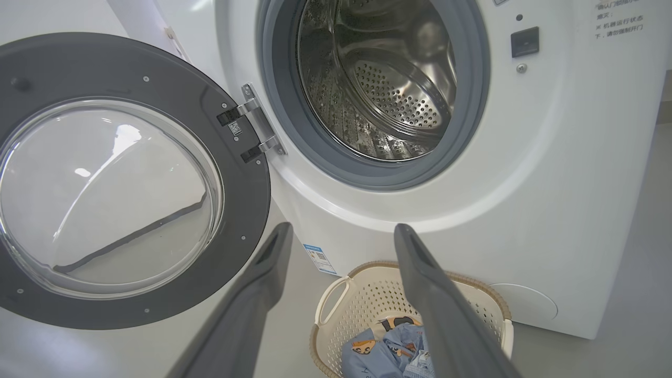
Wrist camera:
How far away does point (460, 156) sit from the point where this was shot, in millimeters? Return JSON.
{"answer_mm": 319}
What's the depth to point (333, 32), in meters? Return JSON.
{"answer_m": 0.569}
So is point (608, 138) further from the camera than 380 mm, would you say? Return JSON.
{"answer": false}
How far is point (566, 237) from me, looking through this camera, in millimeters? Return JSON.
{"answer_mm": 284}
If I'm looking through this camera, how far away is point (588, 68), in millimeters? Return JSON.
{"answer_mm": 191}
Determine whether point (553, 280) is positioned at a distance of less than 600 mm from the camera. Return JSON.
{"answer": true}
